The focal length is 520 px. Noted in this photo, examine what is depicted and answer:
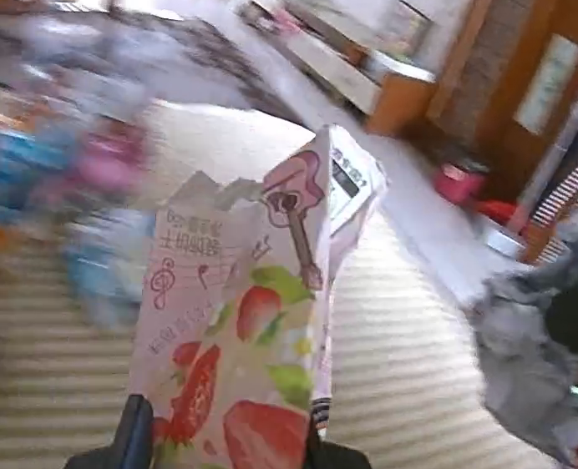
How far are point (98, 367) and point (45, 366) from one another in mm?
25

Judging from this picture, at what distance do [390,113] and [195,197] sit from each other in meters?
2.71

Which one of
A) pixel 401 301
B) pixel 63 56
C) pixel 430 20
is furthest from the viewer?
pixel 430 20

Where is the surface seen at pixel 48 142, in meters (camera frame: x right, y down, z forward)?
(-0.095, -0.039, 0.189)

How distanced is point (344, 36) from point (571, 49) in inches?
52.70

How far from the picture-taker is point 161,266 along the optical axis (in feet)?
0.41

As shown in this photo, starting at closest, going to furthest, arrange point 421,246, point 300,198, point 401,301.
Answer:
point 300,198 < point 401,301 < point 421,246

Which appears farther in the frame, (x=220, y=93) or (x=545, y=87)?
(x=545, y=87)

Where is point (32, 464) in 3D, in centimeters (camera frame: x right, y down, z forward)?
(-10.1, 9.2, 17.2)

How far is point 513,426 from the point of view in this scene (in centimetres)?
16.3

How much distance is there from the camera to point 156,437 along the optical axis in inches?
4.01

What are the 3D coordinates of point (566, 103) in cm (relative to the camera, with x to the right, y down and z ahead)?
(128.4, -61.8, 206.8)

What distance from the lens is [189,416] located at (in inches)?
4.01

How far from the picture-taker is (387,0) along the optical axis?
3028 mm

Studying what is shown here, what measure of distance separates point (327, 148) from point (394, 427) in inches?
7.35

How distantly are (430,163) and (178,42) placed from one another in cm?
220.3

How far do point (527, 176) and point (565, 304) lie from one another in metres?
2.38

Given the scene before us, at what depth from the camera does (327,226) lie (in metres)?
0.11

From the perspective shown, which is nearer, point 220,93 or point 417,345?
point 417,345

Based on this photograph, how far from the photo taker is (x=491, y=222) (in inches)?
85.98

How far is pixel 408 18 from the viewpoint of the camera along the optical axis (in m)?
2.86

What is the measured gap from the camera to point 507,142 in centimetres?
238.2

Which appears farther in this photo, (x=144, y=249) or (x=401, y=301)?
(x=401, y=301)
